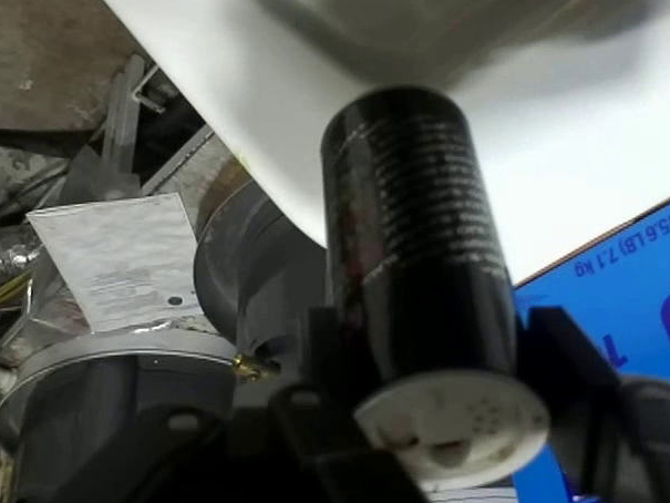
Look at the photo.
(1) What's the depth of the black container at pixel (x=420, y=229) in this frame, in cm?
Solution: 16.7 centimetres
(2) What's the camera's distance to point (x=204, y=202), in cm?
Solution: 111.1 centimetres
(3) So how far away from us is point (x=464, y=77) in this picture, in cm?
Solution: 34.2 centimetres
(4) Between point (x=380, y=235) and point (x=162, y=11), which is further from where the shot was taken?
Solution: point (x=162, y=11)
(5) How far from point (x=112, y=478) is the black container at pixel (x=420, y=229), in cm?
Solution: 8.5 centimetres
(6) From the camera, how far is point (x=330, y=414), in cm?
Solution: 12.1 centimetres
(7) How far away from the viewer does point (x=112, y=478) sit, in cm?
Solution: 10.3 centimetres
